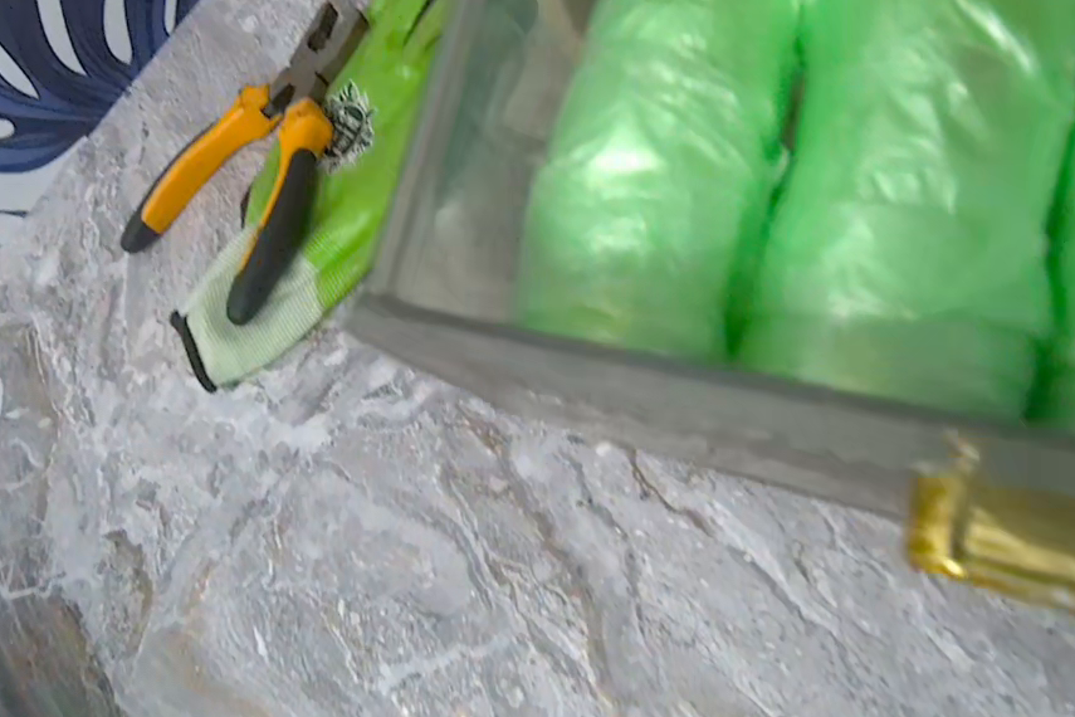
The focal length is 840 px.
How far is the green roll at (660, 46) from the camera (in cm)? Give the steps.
Real size: about 3.3 cm
Endpoints: (590, 26), (790, 83)
Size in pixels = sqrt((790 - 590)^2 + (83 - 26)^2) = 208 px
Depth = focal length * real size / size in pixels = 840 * 3.3 / 208 = 13.3 cm
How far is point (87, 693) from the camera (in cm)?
35.9
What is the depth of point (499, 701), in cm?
29.3
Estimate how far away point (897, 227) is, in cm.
10.7
